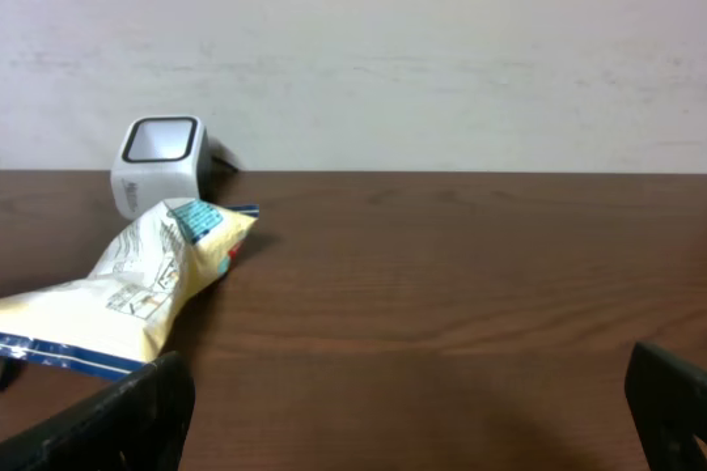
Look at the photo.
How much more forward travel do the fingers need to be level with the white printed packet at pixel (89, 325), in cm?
14.3 cm.

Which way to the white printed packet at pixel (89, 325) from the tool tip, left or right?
Left.

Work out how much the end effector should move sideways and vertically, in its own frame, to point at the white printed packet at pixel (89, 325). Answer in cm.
Left by 19.7 cm; down by 9.0 cm.

